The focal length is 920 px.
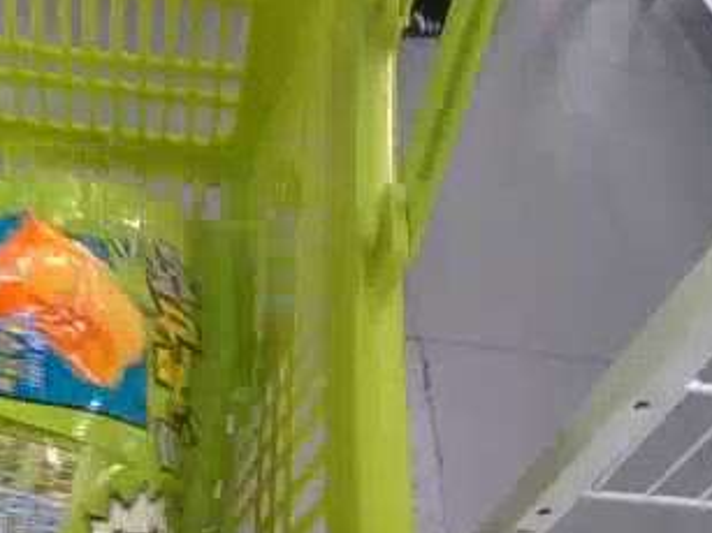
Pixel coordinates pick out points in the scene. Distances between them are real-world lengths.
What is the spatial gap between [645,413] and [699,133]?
1737 mm

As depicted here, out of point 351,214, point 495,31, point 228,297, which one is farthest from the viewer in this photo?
point 495,31

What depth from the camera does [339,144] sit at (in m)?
0.26

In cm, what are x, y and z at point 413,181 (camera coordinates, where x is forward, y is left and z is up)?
(22.2, -1.3, 2.0)

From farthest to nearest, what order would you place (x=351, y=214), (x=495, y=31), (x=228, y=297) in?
(x=495, y=31), (x=228, y=297), (x=351, y=214)

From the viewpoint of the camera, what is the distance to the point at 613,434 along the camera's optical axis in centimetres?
32.8

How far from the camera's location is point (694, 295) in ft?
0.93

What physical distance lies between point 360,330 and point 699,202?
1.67 m

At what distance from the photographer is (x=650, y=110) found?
194.0 cm

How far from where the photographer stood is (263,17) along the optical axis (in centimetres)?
39.4

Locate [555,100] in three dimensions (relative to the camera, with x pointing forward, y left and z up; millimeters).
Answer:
(1888, -391, 332)

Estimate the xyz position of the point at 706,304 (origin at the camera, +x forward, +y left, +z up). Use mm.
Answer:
(281, -100, -11)

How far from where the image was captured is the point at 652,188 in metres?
1.76

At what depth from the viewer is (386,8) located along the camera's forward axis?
264 mm

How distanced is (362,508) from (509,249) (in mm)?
1382

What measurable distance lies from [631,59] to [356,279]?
198.6 centimetres

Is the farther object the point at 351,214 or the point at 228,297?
the point at 228,297

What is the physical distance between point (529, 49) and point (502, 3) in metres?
0.17

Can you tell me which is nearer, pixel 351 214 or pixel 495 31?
pixel 351 214

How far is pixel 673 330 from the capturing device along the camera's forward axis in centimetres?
29.3

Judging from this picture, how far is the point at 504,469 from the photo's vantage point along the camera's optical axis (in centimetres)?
125.8

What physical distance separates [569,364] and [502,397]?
0.451ft
